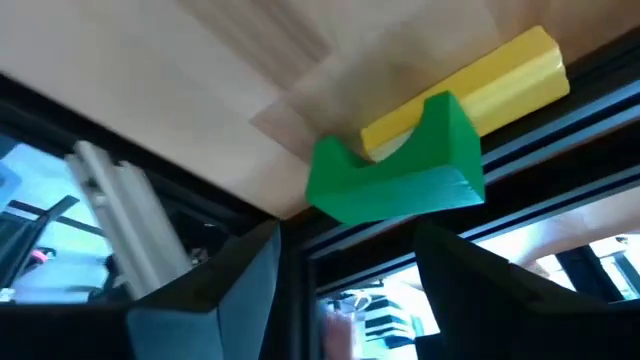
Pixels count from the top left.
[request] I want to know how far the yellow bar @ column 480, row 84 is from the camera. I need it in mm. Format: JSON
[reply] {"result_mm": 115}
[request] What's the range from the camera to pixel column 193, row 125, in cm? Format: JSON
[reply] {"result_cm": 14.2}
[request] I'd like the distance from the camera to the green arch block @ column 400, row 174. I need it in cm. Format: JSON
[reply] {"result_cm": 10.7}
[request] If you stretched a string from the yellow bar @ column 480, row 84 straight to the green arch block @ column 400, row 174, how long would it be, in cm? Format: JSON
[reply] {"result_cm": 4.5}
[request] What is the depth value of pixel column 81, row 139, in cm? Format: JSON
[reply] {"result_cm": 13.3}
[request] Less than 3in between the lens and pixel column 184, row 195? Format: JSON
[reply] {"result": false}
